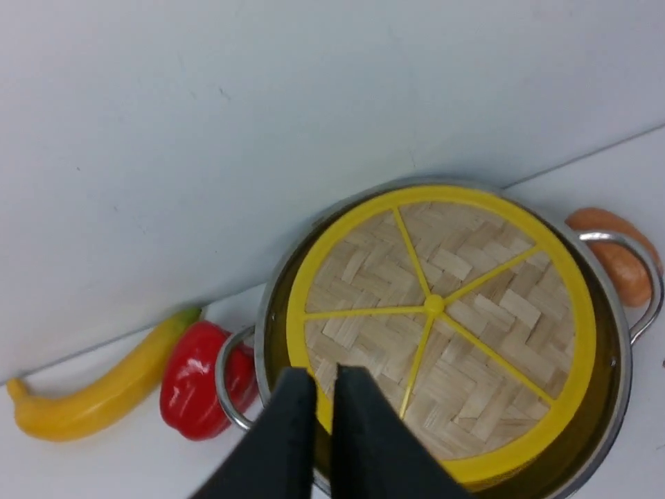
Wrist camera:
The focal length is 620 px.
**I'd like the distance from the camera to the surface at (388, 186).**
Depth: 20.6 inches.

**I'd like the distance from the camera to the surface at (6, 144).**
Depth: 14.1 inches.

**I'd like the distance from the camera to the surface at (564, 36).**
Depth: 17.9 inches.

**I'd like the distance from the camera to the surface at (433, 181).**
Depth: 20.2 inches.

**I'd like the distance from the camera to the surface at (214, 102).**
Depth: 15.3 inches.

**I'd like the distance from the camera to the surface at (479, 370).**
Depth: 17.4 inches.

